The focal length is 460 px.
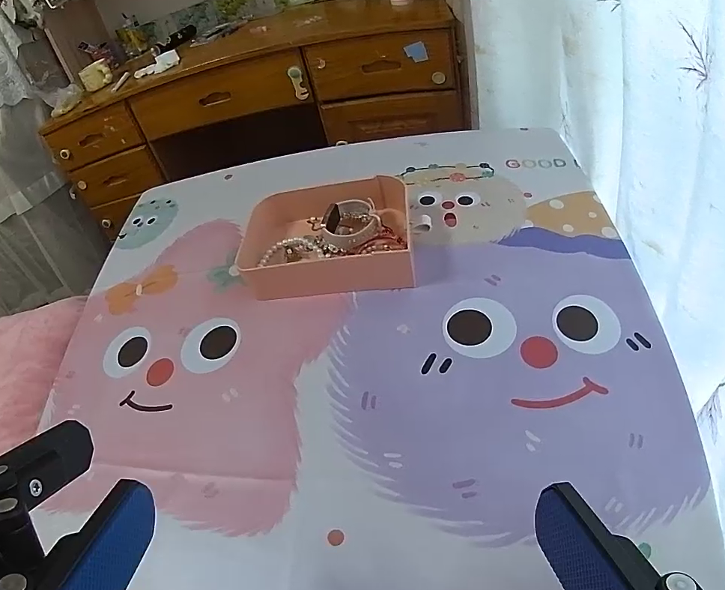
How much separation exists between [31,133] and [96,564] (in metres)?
1.865

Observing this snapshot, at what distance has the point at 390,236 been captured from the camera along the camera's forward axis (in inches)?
20.30

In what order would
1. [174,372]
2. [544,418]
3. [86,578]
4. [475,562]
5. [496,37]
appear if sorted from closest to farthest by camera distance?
[86,578] → [475,562] → [544,418] → [174,372] → [496,37]

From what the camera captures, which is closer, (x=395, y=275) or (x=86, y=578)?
(x=86, y=578)

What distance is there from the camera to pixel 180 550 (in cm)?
32.4

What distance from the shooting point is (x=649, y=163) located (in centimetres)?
45.5

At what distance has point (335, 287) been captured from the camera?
0.479 m

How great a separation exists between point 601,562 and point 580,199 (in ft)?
1.838

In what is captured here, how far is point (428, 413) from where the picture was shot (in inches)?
15.07

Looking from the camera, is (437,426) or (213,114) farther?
(213,114)

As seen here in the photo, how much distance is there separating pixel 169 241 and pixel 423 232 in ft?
1.126

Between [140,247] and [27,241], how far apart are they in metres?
1.275

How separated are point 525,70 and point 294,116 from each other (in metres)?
0.805

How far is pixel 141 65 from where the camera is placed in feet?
4.376

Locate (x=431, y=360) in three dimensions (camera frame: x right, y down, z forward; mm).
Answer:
(63, 59, 418)

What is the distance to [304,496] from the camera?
13.68 inches

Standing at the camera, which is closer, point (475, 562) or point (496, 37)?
point (475, 562)

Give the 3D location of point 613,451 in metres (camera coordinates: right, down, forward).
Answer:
(0.211, 0.122, 0.331)

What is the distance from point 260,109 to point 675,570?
127.7 centimetres

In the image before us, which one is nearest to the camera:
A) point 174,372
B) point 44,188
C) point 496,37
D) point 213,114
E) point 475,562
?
point 475,562

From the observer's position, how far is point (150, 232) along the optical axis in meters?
0.631

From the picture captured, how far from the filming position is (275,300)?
498mm

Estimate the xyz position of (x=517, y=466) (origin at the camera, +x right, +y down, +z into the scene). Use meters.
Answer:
(0.125, 0.133, 0.339)
